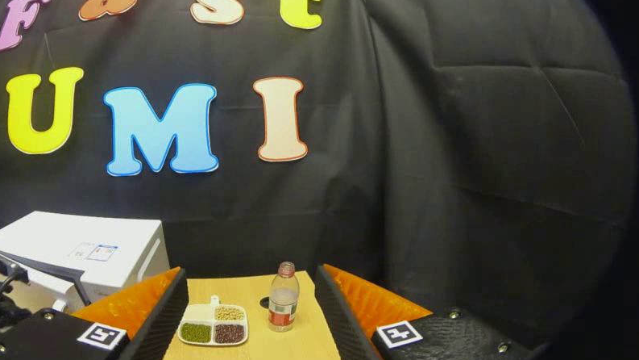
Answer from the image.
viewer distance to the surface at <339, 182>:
82.8 centimetres
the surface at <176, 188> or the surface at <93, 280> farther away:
the surface at <176, 188>
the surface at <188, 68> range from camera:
60.5 centimetres
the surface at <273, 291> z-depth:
47.5 centimetres
